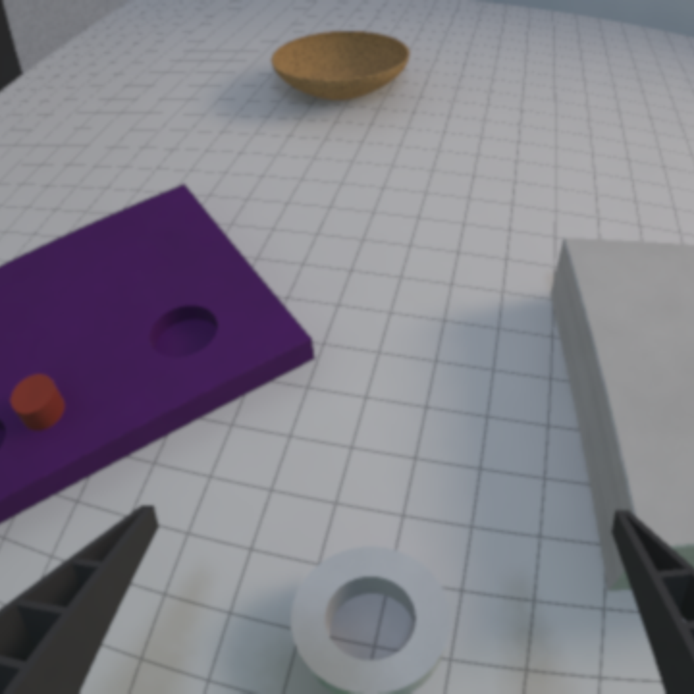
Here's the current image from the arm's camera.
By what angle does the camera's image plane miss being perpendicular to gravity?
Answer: 42 deg.
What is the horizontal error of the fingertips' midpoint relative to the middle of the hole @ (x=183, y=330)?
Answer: 17.9 centimeters.
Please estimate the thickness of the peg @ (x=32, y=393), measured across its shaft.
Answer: 2.3 centimeters.
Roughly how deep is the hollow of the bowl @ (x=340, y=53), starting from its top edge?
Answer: 2.8 centimeters.
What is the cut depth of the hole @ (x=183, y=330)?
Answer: 1.0 centimeters.
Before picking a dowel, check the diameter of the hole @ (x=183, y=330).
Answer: 3.6 centimeters.
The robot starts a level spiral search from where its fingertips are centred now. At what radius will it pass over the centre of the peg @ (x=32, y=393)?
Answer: 18.9 centimeters.
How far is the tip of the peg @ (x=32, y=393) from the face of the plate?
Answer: 1.4 centimeters.
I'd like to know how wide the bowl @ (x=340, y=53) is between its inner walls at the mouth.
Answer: 11.4 centimeters.
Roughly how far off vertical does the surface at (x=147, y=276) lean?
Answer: 90 deg.
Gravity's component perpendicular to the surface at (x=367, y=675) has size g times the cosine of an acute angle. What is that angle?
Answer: 0 deg.
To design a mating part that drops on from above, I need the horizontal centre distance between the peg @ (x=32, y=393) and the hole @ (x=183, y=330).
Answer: 8.1 centimeters.
